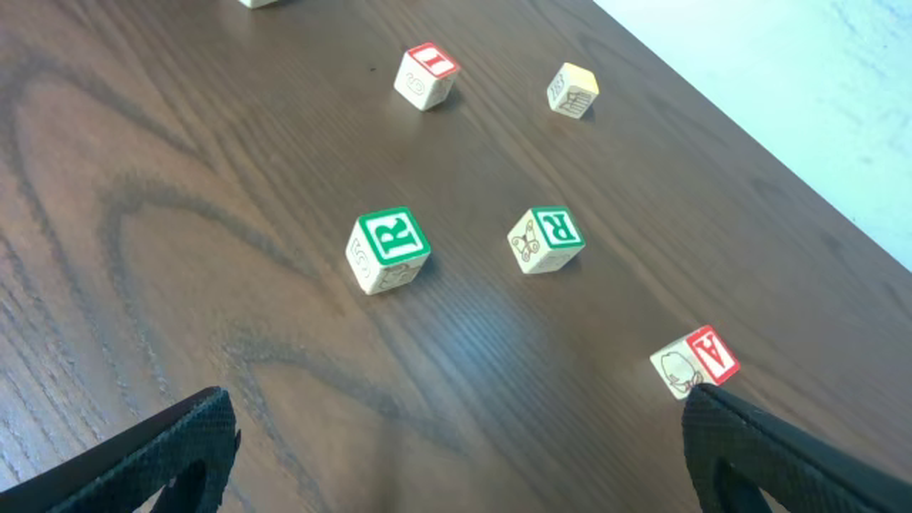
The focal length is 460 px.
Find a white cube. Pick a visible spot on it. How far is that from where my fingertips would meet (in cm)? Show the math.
Where the fingertips would meet: pixel (450, 424), depth ≈ 9.5 cm
White cube: pixel (429, 70), depth ≈ 31.0 cm
Forward = object depth - fingertip depth = 31.0 - 9.5 = 21.5 cm
Right of the fingertips ≈ -1.5 cm
Down from the fingertips ≈ -15.8 cm
Straight-line distance = √(forward² + right² + down²) = √(21.5² + (-1.5)² + (-15.8)²) = 26.7 cm
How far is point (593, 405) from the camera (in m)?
0.254
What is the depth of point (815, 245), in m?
0.453
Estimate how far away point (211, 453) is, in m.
0.090
